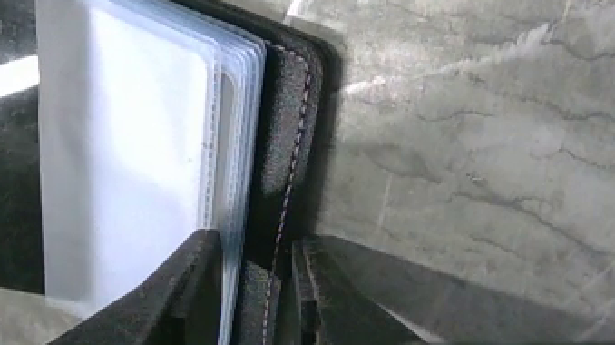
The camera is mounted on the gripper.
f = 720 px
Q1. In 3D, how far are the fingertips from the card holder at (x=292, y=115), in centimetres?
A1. I estimate 3.0 centimetres.

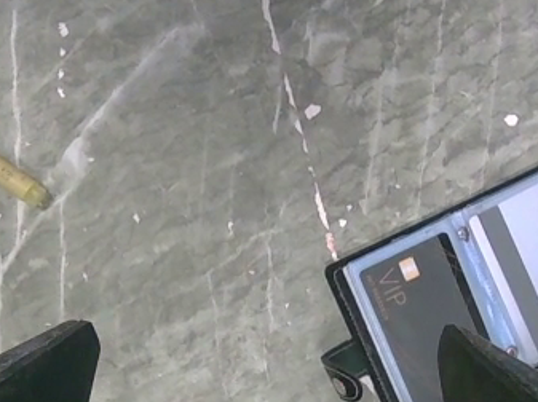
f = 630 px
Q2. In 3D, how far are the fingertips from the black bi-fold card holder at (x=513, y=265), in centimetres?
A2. I estimate 22.5 centimetres.

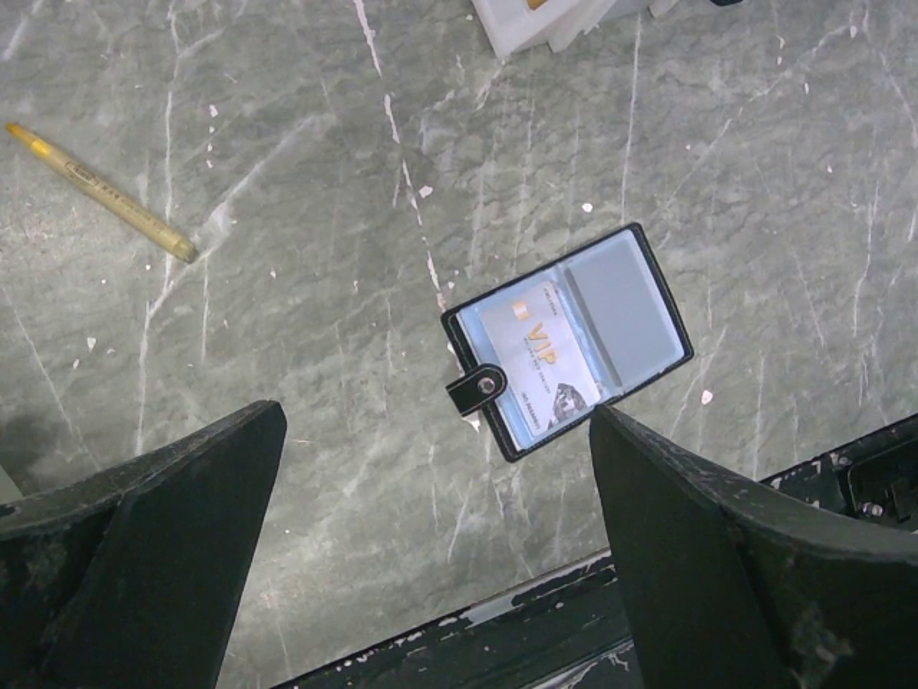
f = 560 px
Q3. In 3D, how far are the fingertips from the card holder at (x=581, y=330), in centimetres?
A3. I estimate 23.2 centimetres.

